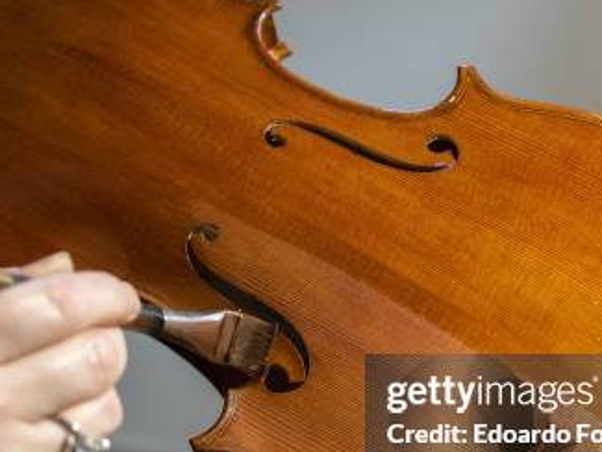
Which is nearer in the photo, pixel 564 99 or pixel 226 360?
pixel 226 360

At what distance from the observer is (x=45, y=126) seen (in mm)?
698

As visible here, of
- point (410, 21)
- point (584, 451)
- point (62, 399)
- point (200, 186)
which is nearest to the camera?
point (62, 399)

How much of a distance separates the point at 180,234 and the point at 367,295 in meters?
0.11

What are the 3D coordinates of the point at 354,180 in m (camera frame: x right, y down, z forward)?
(0.03, -0.02, 0.66)

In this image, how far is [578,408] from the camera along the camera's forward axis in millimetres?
562

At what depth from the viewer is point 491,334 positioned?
0.59 m

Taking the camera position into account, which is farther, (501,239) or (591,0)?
(591,0)

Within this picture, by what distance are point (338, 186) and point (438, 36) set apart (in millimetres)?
760

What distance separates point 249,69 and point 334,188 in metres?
0.11

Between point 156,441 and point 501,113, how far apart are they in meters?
1.05

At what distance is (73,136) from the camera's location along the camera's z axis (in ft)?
2.27

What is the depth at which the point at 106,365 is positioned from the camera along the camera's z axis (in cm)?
47

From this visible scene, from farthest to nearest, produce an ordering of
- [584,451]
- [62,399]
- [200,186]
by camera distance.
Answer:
[200,186] → [584,451] → [62,399]

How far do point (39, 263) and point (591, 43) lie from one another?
1021 millimetres

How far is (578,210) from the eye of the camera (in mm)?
623

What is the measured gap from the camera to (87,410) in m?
0.48

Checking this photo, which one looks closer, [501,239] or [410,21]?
[501,239]

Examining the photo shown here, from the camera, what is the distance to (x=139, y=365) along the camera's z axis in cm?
157

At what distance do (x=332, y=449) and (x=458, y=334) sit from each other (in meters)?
0.08

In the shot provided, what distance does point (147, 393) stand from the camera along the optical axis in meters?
1.58

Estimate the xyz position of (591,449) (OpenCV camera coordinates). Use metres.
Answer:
(0.13, 0.10, 0.55)

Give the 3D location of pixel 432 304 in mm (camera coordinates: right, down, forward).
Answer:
(65, 39, 601)
